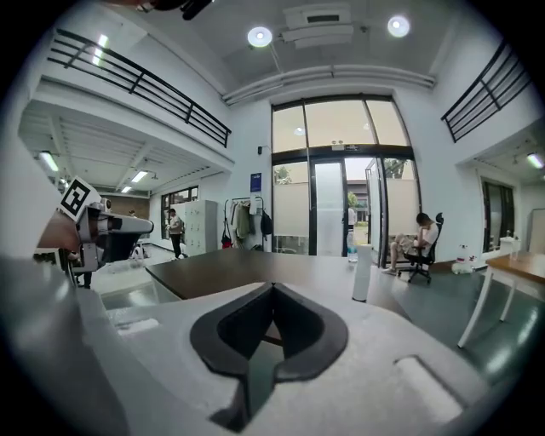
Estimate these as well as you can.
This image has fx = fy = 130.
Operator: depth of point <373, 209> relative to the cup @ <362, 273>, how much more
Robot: roughly 223 cm
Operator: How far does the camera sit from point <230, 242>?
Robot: roughly 287 cm
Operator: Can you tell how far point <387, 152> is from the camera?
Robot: roughly 208 cm
